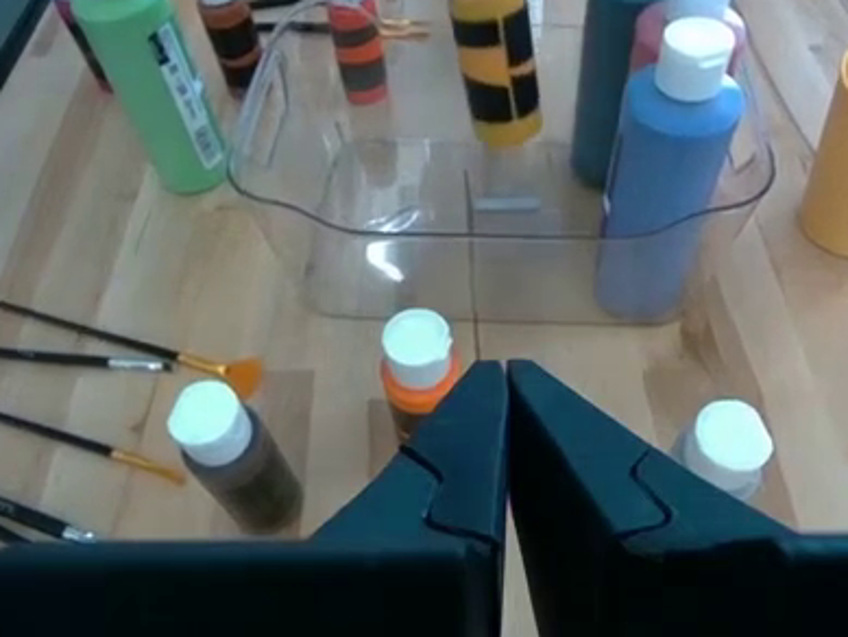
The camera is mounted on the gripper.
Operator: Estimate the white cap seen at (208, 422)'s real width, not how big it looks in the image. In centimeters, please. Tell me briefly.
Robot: 3.2 cm wide.
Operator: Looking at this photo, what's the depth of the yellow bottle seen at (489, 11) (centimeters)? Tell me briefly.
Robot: Maybe 29.1 cm.
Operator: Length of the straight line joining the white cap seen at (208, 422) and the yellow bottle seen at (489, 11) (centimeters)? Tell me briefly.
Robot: Approximately 19.7 cm.
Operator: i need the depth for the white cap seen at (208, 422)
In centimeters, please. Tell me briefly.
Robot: Depth: 26.2 cm.
